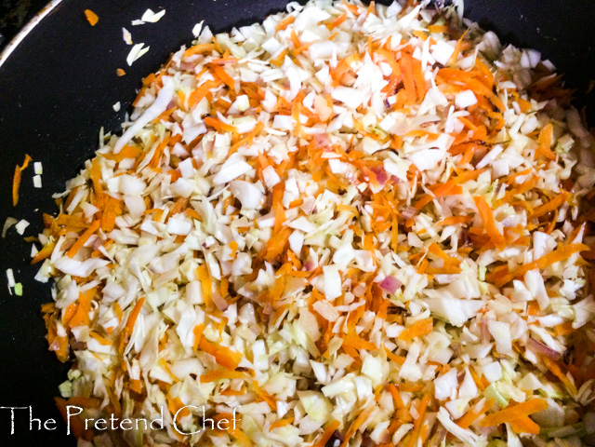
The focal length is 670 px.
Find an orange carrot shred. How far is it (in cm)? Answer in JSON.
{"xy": [514, 412], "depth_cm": 26.6}
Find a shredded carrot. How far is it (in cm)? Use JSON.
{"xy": [539, 263], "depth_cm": 28.7}
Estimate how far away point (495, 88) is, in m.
0.33
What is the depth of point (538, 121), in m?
0.32
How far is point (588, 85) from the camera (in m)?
0.32
